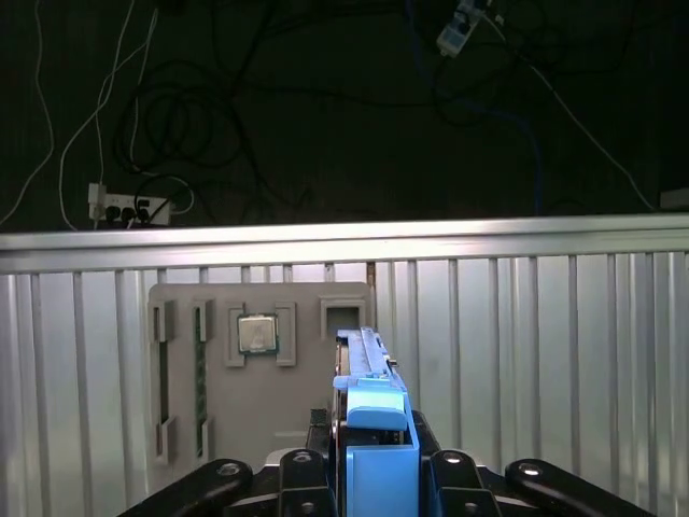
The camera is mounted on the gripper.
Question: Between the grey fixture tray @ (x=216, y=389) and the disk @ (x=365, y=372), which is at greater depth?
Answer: The grey fixture tray

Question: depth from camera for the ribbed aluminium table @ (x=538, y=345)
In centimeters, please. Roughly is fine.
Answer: 42 cm

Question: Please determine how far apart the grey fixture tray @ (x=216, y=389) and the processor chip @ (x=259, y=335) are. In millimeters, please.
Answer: 67 mm

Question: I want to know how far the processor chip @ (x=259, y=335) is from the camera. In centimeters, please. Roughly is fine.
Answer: 39 cm

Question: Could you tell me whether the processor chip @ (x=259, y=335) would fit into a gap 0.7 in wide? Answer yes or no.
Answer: No

